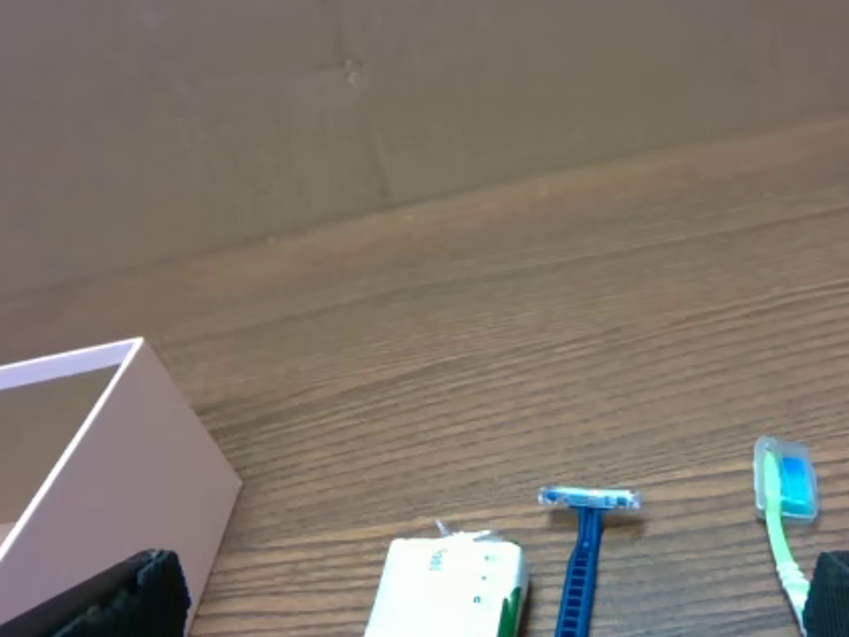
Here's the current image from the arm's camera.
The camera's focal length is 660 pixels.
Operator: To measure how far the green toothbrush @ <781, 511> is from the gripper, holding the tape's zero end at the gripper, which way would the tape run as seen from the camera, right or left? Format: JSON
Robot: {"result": "right"}
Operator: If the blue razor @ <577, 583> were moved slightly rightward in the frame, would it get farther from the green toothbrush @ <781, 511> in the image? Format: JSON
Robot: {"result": "no"}
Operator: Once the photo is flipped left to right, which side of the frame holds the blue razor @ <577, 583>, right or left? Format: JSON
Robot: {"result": "left"}
